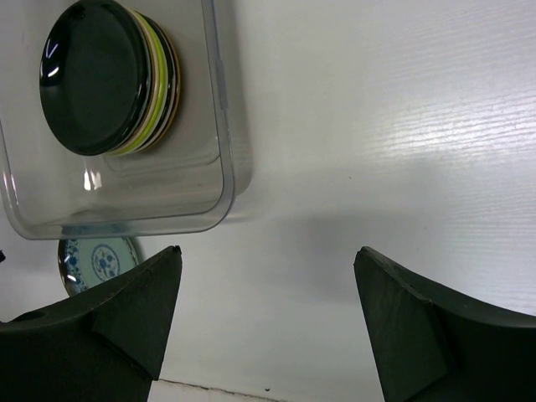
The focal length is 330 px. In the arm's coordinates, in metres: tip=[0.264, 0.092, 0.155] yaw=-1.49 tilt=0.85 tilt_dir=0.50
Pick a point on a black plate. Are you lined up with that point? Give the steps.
Black plate: pixel (94, 74)
Going straight down, the gripper lands at: (348, 211)
Gap right in the picture ≈ -0.237 m
Gap up in the picture ≈ 0.134 m
Picture right, in the arm's axes = (cos(yaw), sin(yaw)) = (cos(-1.49), sin(-1.49)) = (0.081, -0.997)
Picture up, in the arm's axes = (-sin(yaw), cos(yaw)) = (0.997, 0.081)
Move = gap right × picture right + gap up × picture up = -0.237 × (0.081, -0.997) + 0.134 × (0.997, 0.081) = (0.114, 0.247) m
Target = tip + move = (0.264, 0.092) + (0.114, 0.247) = (0.378, 0.339) m
Distance to move = √(0.114² + 0.247²) = 0.272 m
Lined up (within 0.02 m)? 0.272 ≥ 0.02, so no
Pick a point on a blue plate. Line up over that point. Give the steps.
Blue plate: pixel (90, 261)
Going straight down, the gripper lands at: (348, 211)
Gap right in the picture ≈ -0.353 m
Gap up in the picture ≈ -0.085 m
Picture right, in the arm's axes = (cos(yaw), sin(yaw)) = (cos(-1.49), sin(-1.49)) = (0.081, -0.997)
Picture up, in the arm's axes = (-sin(yaw), cos(yaw)) = (0.997, 0.081)
Move = gap right × picture right + gap up × picture up = -0.353 × (0.081, -0.997) + (-0.085) × (0.997, 0.081) = (-0.113, 0.345) m
Target = tip + move = (0.264, 0.092) + (-0.113, 0.345) = (0.151, 0.437) m
Distance to move = √((-0.113)² + 0.345²) = 0.363 m
Lined up before the move (within 0.02 m)? 0.363 ≥ 0.02, so no
